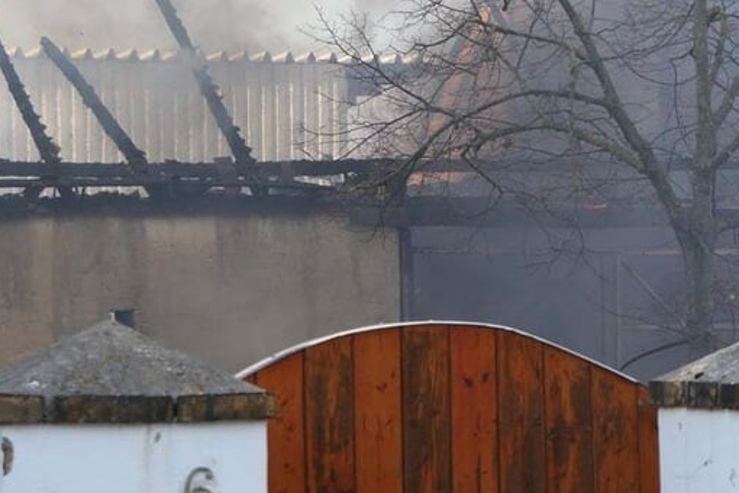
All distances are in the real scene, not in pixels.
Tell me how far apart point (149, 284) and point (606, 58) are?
8384 mm

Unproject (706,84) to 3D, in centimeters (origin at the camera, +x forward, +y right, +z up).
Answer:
(3256, 257, 123)

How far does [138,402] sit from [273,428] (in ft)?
8.08

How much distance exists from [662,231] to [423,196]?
2572mm

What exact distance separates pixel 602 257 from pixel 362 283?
7.76ft

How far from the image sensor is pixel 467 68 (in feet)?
107

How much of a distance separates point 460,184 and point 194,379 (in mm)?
26085

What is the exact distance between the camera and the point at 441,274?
40.2 metres

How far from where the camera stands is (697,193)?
32.6 meters

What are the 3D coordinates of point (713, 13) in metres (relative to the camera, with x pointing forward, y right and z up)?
(31.55, 2.54, 1.72)

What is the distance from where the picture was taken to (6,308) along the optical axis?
3945 cm

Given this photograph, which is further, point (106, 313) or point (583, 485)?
point (106, 313)

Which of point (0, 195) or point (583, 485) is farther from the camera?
point (0, 195)

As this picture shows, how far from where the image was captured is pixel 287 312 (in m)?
39.7

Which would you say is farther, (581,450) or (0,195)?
(0,195)

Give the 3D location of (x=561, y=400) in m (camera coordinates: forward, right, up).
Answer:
(17.51, 0.79, -0.63)

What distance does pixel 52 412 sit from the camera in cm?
1420

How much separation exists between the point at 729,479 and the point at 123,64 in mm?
29591

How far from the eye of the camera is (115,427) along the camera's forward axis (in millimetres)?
14354

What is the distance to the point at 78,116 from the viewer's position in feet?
143

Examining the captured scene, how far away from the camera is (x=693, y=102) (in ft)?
142
